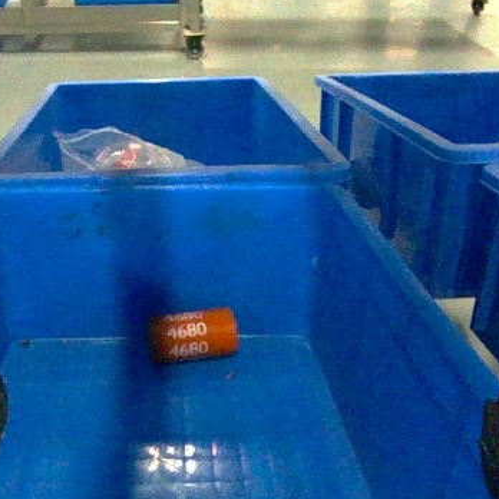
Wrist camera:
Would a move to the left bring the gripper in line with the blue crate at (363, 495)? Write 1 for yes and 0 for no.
0
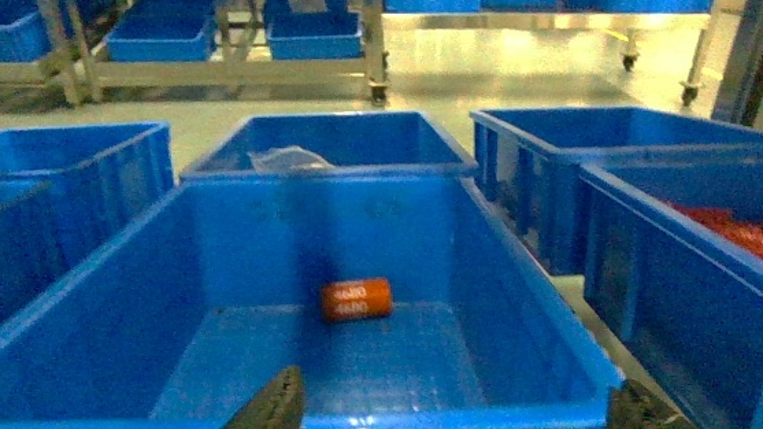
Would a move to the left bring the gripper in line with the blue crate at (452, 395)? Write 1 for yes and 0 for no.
0
